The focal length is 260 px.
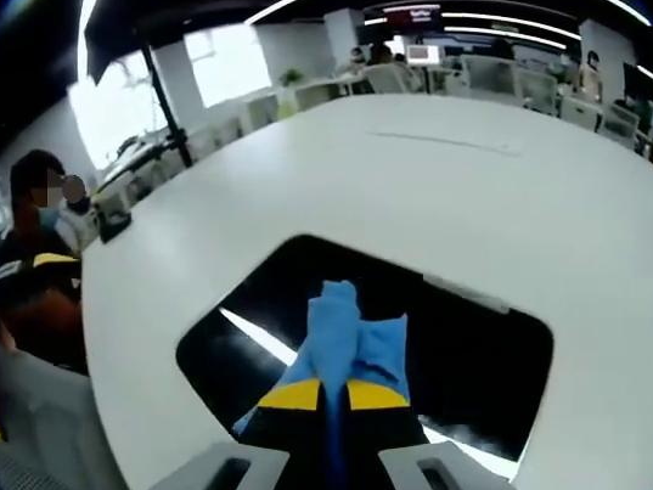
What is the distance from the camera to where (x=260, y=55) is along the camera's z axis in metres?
3.989

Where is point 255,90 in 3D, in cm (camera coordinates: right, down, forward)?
(-133.2, -303.4, 423.1)

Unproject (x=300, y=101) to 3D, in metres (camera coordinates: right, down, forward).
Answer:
(-0.357, -2.117, 3.355)

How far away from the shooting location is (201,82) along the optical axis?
3512mm

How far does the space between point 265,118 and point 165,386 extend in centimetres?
467.1

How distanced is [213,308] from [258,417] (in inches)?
5.51

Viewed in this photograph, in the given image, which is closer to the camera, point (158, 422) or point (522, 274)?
point (158, 422)

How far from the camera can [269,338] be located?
0.158 m

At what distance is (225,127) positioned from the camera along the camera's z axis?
410.0 cm

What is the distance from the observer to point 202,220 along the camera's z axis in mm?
335

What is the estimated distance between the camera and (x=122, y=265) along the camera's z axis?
0.305 meters

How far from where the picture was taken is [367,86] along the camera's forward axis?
3.384m

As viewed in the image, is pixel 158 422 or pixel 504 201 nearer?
pixel 158 422

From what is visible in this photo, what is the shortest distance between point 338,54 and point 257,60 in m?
2.024

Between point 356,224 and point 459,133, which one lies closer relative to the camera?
point 356,224

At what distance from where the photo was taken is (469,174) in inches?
11.28

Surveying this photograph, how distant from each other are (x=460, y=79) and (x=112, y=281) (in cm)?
274.5

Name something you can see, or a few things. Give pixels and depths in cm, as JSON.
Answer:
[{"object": "blue cloth", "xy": [345, 338], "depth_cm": 11.5}]
